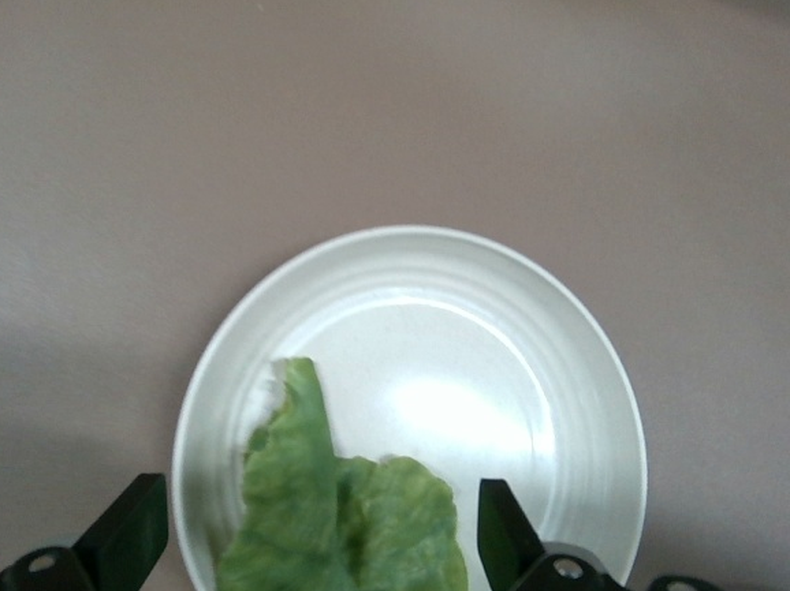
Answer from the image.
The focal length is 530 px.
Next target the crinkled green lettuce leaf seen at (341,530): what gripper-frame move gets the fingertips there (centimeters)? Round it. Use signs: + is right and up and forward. (+0, -4, +5)
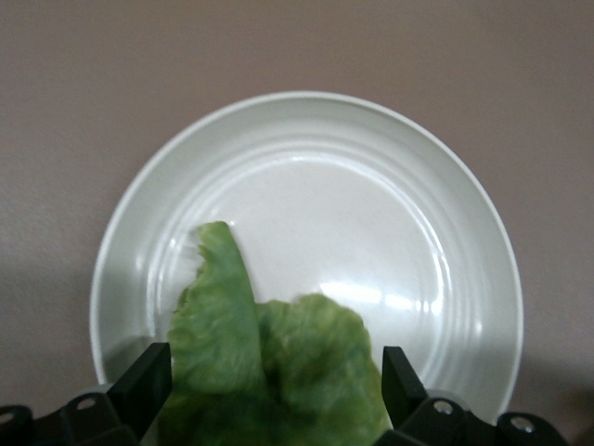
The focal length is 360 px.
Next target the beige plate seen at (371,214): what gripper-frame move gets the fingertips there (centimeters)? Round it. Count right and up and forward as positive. (+5, +7, +4)
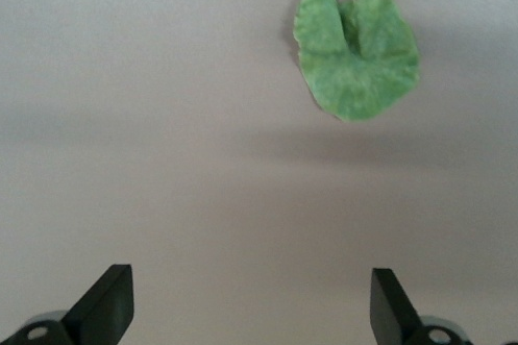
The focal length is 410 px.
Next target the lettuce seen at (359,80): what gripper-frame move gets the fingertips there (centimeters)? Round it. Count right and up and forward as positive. (+8, +9, +21)
